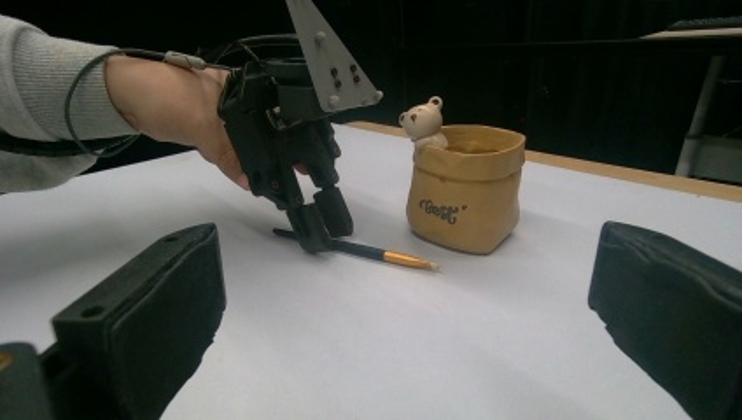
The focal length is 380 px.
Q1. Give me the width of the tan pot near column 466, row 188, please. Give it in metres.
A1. 0.074 metres wide.

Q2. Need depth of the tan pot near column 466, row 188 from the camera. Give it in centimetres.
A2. Its depth is about 25.3 centimetres.

